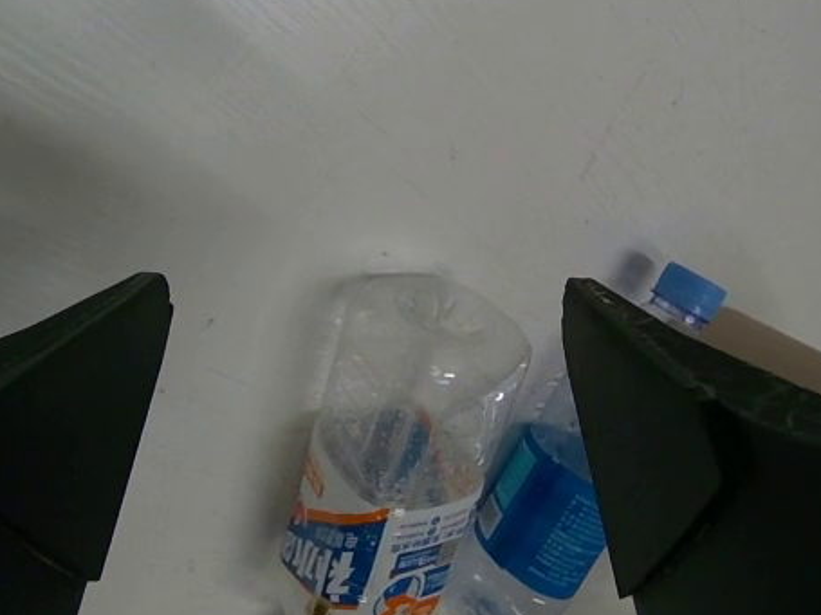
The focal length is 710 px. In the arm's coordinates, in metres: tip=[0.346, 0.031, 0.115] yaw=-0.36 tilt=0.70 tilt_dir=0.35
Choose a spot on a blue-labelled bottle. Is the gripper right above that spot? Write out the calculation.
Blue-labelled bottle: pixel (535, 543)
Where the gripper would land: (196, 145)
Offset right in the image ≈ 0.131 m
Offset up in the image ≈ -0.224 m
Image right, in the arm's axes = (cos(yaw), sin(yaw)) = (cos(-0.36), sin(-0.36)) = (0.936, -0.352)
Image up, in the arm's axes = (-sin(yaw), cos(yaw)) = (0.352, 0.936)
Move = offset right × image right + offset up × image up = 0.131 × (0.936, -0.352) + (-0.224) × (0.352, 0.936) = (0.044, -0.256) m
Target = tip + move = (0.346, 0.031) + (0.044, -0.256) = (0.390, -0.225) m
Length of the move = √(0.044² + (-0.256)²) = 0.260 m
Lined up (within 0.02 m)? 0.260 ≥ 0.02, so no
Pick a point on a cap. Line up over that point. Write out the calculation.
Cap: pixel (682, 287)
Where the gripper would land: (196, 145)
Offset right in the image ≈ 0.225 m
Offset up in the image ≈ -0.109 m
Image right, in the arm's axes = (cos(yaw), sin(yaw)) = (cos(-0.36), sin(-0.36)) = (0.936, -0.352)
Image up, in the arm's axes = (-sin(yaw), cos(yaw)) = (0.352, 0.936)
Move = offset right × image right + offset up × image up = 0.225 × (0.936, -0.352) + (-0.109) × (0.352, 0.936) = (0.172, -0.181) m
Target = tip + move = (0.346, 0.031) + (0.172, -0.181) = (0.518, -0.150) m
Length of the move = √(0.172² + (-0.181)²) = 0.250 m
Already lined up (within 0.02 m)? 0.250 ≥ 0.02, so no
